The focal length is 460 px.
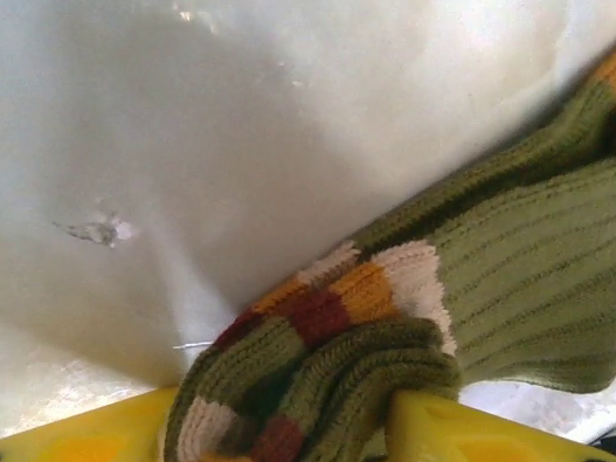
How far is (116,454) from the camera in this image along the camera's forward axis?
63 mm

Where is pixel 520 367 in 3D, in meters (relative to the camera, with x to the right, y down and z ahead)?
(0.051, 0.033, 0.110)

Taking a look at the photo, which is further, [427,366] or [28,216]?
[427,366]

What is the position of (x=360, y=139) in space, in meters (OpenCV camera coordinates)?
(0.008, -0.014, 0.069)

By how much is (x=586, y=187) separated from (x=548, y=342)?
0.132ft

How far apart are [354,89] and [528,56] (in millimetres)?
32

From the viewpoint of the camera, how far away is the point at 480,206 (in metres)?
0.082

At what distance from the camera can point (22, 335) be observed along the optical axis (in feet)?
0.206

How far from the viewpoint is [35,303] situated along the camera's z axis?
61 millimetres

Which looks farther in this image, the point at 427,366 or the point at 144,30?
the point at 427,366

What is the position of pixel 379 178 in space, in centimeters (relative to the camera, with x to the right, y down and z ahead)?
(1.2, -0.9, 7.6)

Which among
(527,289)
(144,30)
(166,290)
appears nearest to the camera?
(144,30)

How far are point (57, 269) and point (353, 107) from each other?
0.046 meters

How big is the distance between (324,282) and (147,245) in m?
0.030

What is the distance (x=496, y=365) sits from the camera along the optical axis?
0.105m

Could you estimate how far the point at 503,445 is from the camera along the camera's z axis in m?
0.071

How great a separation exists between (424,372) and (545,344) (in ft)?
0.133

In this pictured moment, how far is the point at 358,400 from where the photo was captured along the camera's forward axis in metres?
0.079

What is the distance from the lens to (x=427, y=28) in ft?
0.205

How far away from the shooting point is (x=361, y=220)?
81 millimetres

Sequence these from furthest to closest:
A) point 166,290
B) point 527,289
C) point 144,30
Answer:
1. point 527,289
2. point 166,290
3. point 144,30

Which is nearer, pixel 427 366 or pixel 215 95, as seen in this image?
pixel 215 95

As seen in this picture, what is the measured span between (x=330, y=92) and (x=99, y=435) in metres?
0.062
